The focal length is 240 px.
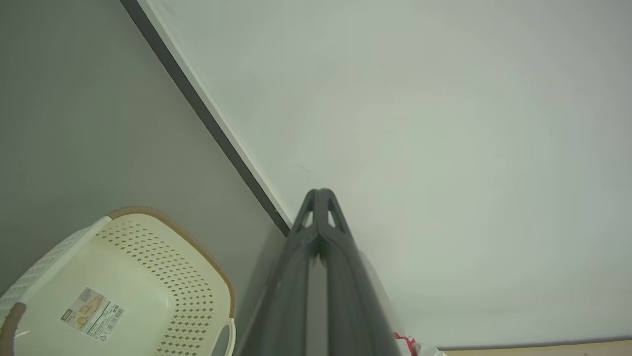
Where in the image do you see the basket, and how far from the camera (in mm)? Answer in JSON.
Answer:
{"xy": [124, 291], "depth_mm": 414}

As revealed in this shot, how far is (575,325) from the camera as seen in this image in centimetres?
93.3

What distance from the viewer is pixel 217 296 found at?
0.45 metres

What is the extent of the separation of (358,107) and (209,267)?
477 mm

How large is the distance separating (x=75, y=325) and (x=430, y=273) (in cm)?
101.4

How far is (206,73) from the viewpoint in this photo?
1.862 ft

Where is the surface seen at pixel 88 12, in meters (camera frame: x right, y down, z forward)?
(-0.472, -0.362, 0.447)

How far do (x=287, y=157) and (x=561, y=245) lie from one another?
3.026 feet

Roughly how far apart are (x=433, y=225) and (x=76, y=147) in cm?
91.5

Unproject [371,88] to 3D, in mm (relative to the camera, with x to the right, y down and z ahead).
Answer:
(126, -233, 552)

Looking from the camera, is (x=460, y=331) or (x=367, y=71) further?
(x=460, y=331)

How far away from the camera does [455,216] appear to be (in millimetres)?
751

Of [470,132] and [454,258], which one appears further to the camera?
[454,258]

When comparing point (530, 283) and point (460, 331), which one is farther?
point (460, 331)

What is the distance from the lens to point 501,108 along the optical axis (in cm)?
54.4

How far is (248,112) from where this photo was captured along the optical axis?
61.5 cm

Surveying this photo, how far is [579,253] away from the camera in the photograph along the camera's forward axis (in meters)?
0.73

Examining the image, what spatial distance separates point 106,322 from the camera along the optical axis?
38.5 centimetres
